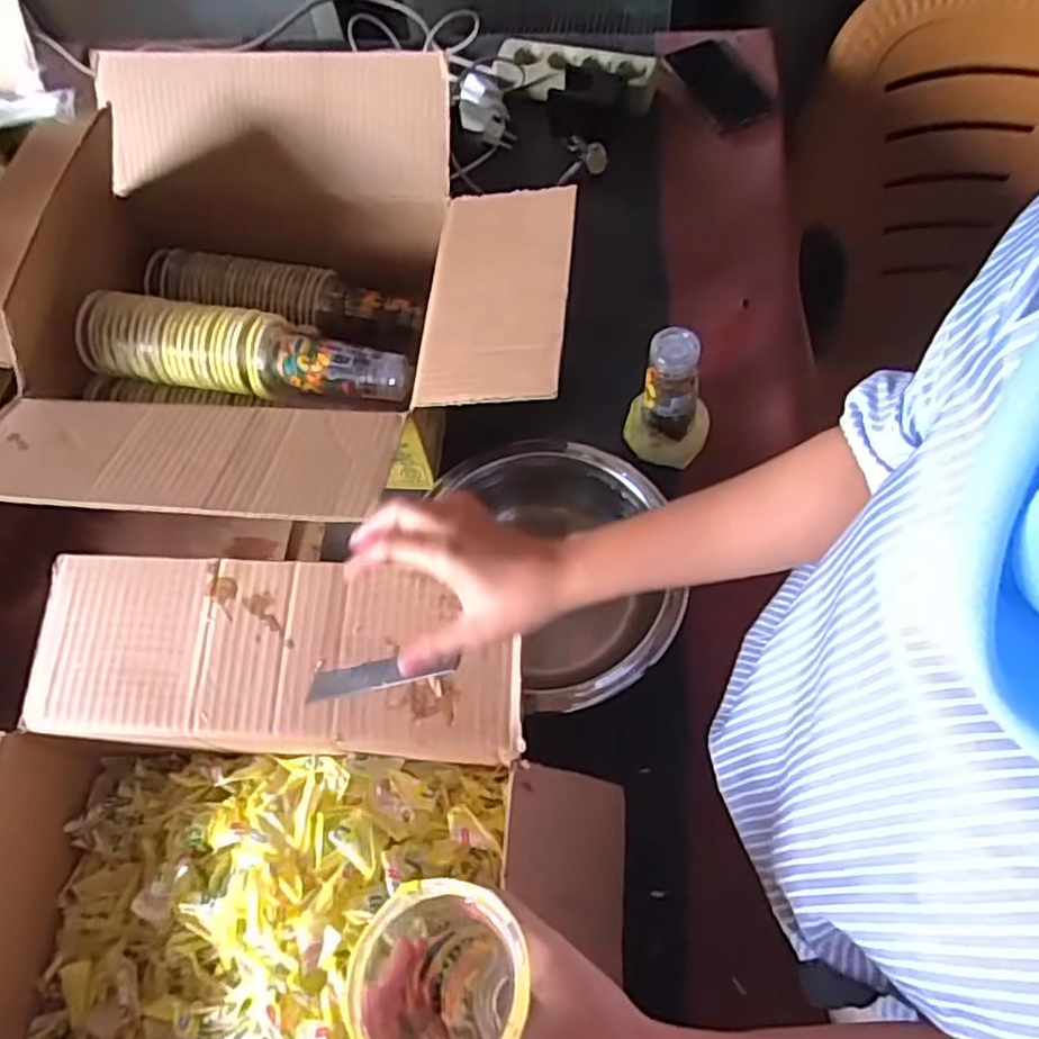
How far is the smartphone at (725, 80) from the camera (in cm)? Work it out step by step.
Opposite edges: (687, 46), (755, 123)
Actual size across the line of sight ~ 12.7 cm
Size in the image = sqrt((755 - 687)**2 + (123 - 46)**2) = 103 px
Focal length ~ 750 px
Depth = focal length * actual size / size in the image = 750 * 12.7 / 103 = 92.5 cm
